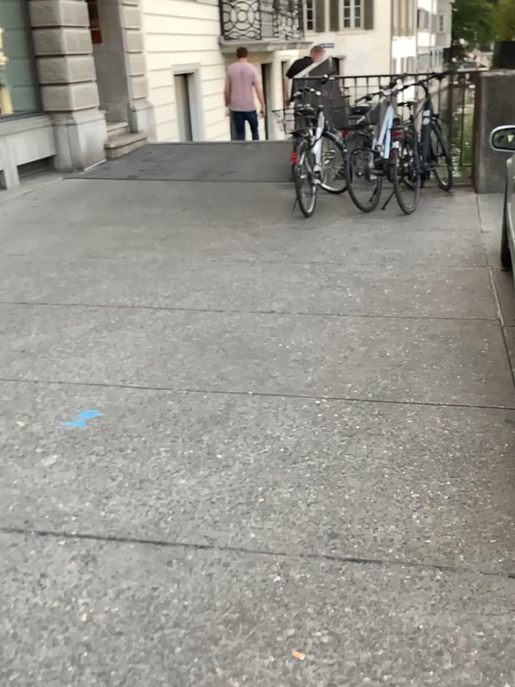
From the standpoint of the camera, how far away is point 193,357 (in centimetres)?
387

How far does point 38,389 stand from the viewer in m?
3.55

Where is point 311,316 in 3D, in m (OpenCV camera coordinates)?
(0.30, -0.15, 4.36)

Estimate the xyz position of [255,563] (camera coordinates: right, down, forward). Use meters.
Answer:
(0.00, 0.65, 2.30)

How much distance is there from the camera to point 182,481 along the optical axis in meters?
2.76

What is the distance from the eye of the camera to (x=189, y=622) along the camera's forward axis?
6.83 ft

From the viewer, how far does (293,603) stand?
6.98 feet

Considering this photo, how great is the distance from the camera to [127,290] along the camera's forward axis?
193 inches

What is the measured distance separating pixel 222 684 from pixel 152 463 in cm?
113

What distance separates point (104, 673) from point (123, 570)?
1.32ft

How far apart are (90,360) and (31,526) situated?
141cm

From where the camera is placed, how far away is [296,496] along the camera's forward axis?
2.64 meters

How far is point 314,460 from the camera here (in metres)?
2.87

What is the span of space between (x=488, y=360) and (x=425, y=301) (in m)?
0.91

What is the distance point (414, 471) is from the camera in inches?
109

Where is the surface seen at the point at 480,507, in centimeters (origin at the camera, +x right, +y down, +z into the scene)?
(73, 54, 253)
